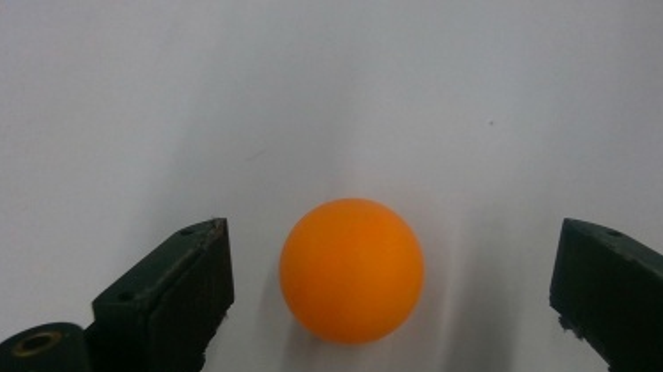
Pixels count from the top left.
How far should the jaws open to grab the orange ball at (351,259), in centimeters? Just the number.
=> 3.9
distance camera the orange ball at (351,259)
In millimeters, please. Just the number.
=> 98
